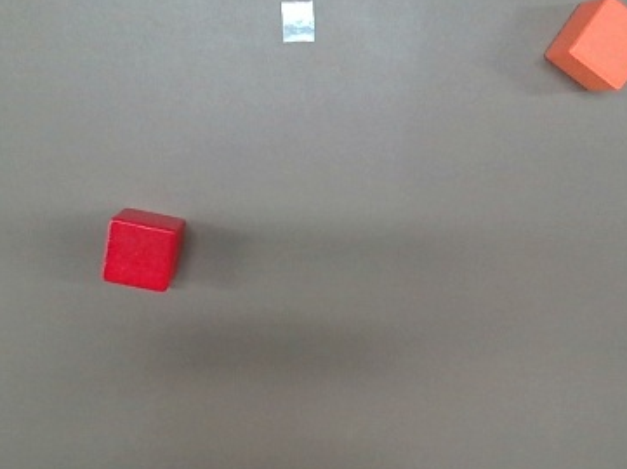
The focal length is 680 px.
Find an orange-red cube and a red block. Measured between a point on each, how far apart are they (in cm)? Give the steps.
Orange-red cube: pixel (605, 39), depth ≈ 48.3 cm
Red block: pixel (146, 242), depth ≈ 49.8 cm
Gap across the image ≈ 36.5 cm
Depth gap = 49.8 − 48.3 = 1.5 cm
Total distance = √(gap across the image² + depth gap²) = √(36.5² + 1.5²) = 36.5 cm
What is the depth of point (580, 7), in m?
0.512
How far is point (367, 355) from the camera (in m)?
0.580
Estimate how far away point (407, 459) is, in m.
0.605
